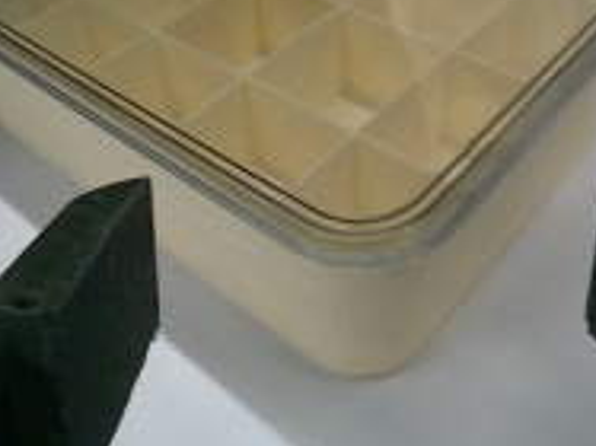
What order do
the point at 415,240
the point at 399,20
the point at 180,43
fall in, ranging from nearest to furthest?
the point at 415,240 → the point at 180,43 → the point at 399,20

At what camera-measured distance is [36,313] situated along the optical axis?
68mm

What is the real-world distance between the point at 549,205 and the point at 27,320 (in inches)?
9.88

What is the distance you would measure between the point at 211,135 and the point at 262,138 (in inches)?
1.01

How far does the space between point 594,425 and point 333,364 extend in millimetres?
85

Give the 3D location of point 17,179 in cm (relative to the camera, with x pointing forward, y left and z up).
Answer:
(32.2, 12.9, 2.0)

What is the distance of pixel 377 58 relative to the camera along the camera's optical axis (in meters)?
0.308

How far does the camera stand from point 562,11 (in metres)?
0.298

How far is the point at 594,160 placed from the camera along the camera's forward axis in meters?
0.297

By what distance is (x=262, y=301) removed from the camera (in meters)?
0.236

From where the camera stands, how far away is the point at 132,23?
0.313 metres

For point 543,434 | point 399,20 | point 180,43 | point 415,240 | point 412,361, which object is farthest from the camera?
point 399,20

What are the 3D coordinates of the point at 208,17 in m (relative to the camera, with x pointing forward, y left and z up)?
(0.324, 0.042, 0.098)

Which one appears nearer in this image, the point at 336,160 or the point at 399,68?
the point at 336,160

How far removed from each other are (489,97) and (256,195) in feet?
0.425

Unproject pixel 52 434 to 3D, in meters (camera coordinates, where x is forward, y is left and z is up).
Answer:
(0.072, 0.025, -0.021)

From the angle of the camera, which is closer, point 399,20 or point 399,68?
point 399,68

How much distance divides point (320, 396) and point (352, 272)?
73 millimetres

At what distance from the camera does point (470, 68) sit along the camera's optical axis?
10.83 inches

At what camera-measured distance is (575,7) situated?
0.293 m

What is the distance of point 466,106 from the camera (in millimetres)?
287

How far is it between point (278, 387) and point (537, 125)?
0.396 feet

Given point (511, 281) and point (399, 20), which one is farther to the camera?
point (399, 20)
